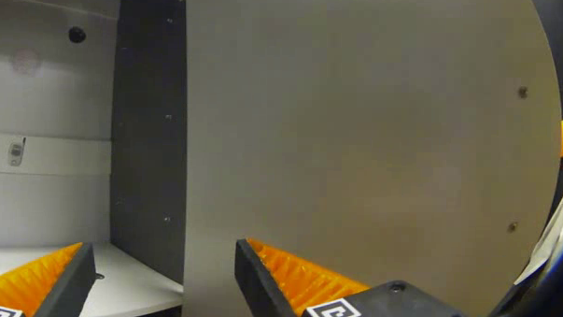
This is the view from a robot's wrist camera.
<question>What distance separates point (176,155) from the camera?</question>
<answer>35.5 cm</answer>
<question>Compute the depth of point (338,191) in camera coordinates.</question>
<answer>23.4 cm</answer>
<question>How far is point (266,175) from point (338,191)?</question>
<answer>7.1 cm</answer>
